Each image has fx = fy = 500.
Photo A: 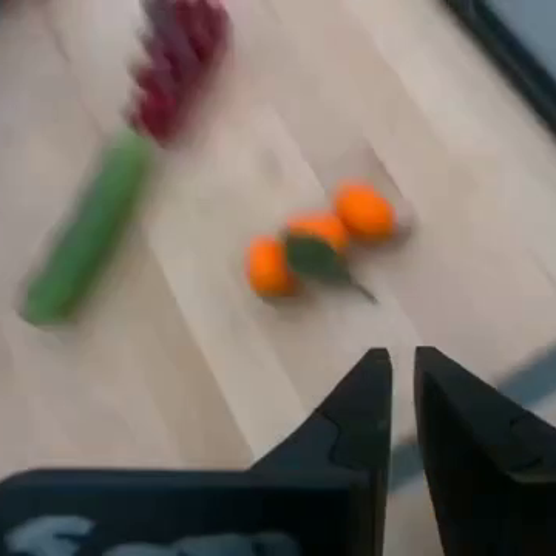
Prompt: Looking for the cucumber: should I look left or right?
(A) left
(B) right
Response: A

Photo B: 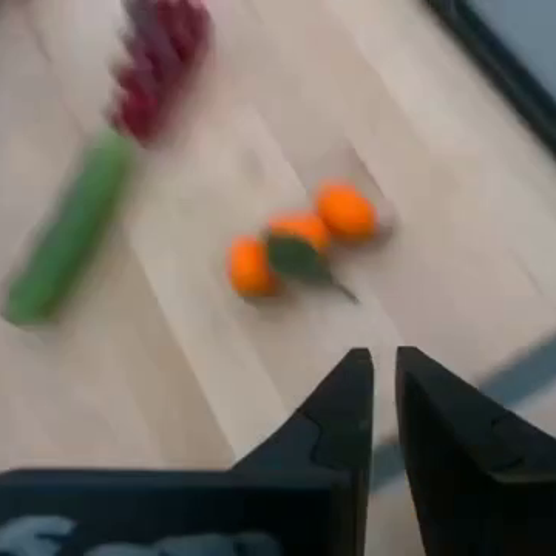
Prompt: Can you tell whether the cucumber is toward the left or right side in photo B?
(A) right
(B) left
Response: B

